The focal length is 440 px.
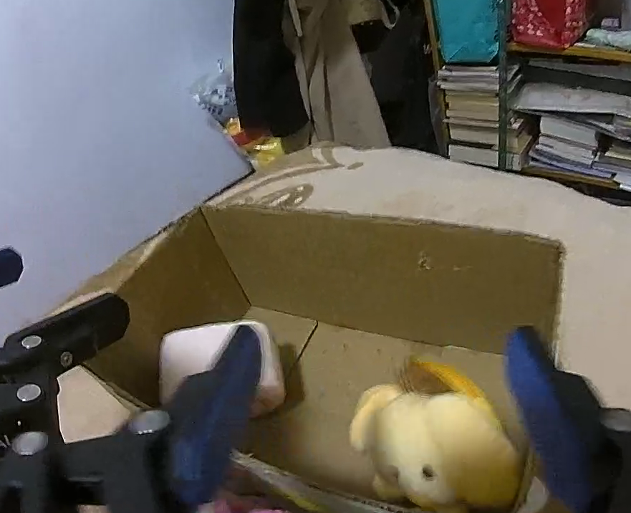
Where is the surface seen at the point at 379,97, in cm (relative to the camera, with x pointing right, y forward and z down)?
(16.5, 113.0, -42.9)

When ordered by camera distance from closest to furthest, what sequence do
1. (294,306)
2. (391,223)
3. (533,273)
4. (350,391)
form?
(533,273), (391,223), (350,391), (294,306)

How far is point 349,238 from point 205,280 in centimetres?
12.5

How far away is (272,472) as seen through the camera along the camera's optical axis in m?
0.152

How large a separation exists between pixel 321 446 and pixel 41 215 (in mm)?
1123

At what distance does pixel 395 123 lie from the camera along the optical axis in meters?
1.178

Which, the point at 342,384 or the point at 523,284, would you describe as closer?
the point at 523,284

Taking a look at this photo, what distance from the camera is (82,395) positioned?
0.355 m

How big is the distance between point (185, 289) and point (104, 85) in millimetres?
1009

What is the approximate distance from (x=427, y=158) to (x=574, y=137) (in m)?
0.607

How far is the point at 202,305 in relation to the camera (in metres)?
0.327

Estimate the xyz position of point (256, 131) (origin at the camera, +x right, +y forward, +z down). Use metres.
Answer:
(-0.168, 1.183, -0.340)

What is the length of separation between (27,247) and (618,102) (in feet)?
5.113

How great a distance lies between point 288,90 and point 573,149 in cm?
74.2

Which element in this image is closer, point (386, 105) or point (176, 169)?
point (386, 105)

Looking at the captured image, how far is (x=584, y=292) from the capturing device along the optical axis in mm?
301

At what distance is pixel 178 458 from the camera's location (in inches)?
2.89

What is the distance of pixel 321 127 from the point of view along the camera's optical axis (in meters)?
1.207

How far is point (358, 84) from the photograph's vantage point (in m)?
1.091

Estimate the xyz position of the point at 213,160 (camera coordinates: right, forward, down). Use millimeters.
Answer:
(-326, 1351, -294)

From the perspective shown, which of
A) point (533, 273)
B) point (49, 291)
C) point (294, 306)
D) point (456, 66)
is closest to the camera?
point (533, 273)

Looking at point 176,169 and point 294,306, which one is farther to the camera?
point 176,169

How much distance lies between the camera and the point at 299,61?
42.38 inches
